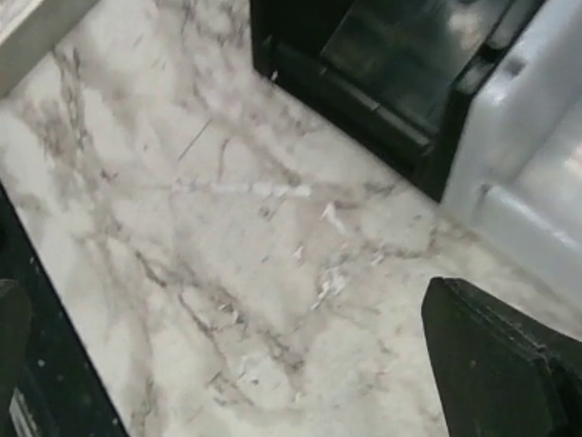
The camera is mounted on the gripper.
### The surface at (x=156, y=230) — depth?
39.8 centimetres

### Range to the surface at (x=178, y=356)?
38.1 centimetres

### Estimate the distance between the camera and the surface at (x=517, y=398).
10.3 centimetres

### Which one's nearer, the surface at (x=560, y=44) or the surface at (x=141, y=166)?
the surface at (x=560, y=44)

